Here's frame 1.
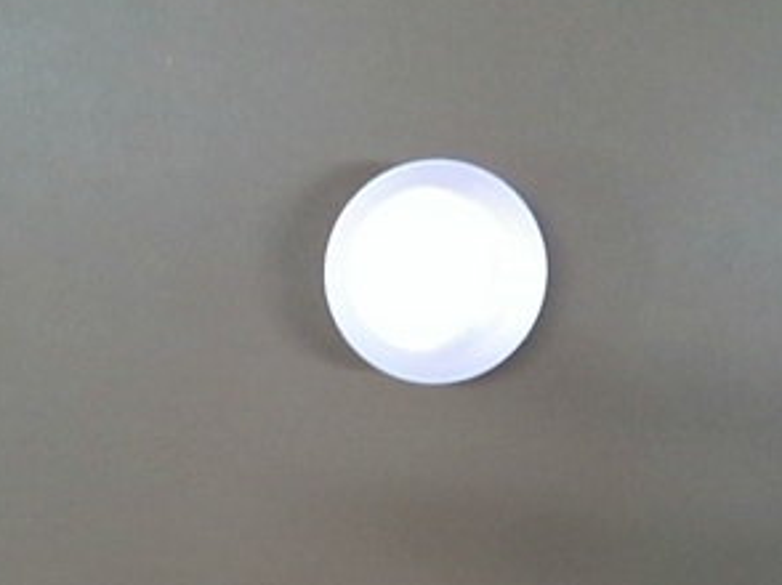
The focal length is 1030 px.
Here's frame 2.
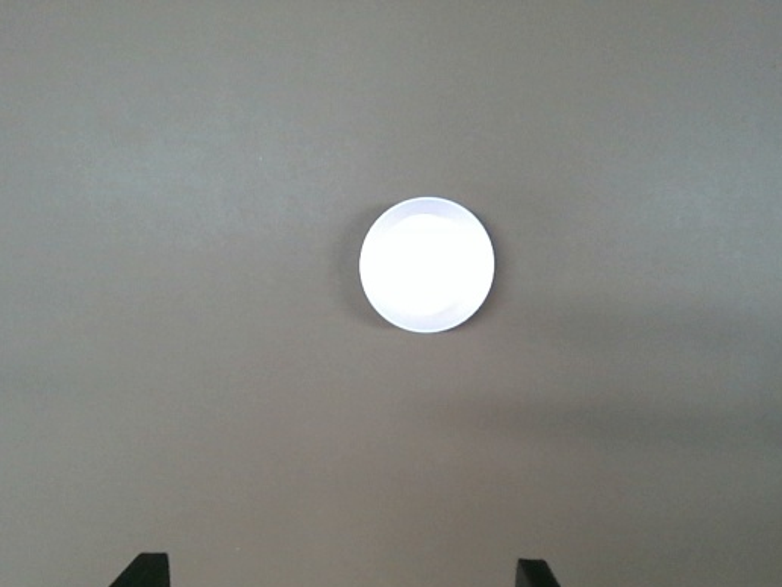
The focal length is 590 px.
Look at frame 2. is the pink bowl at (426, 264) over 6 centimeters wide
yes
